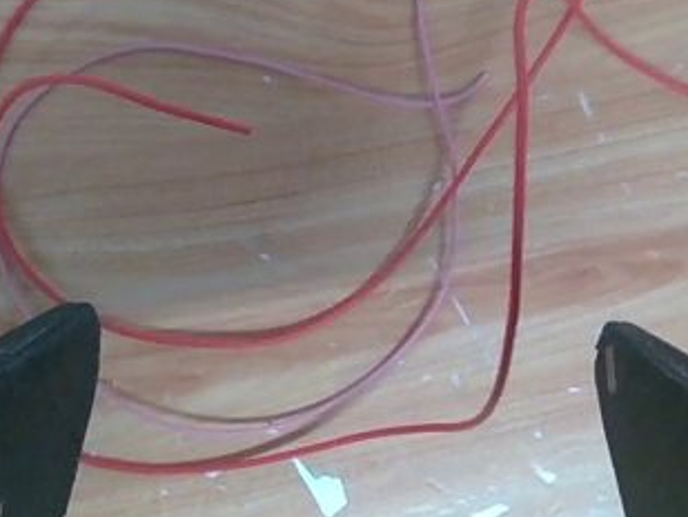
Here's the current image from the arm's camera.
At what distance from the camera does pixel (386, 299) appear?
216 millimeters
At what distance from the camera does pixel (159, 1) appear?
208 millimeters
At what distance from the camera does pixel (21, 212) appear?
207 millimeters
At what distance from the camera does pixel (270, 88) appear?
211 millimeters
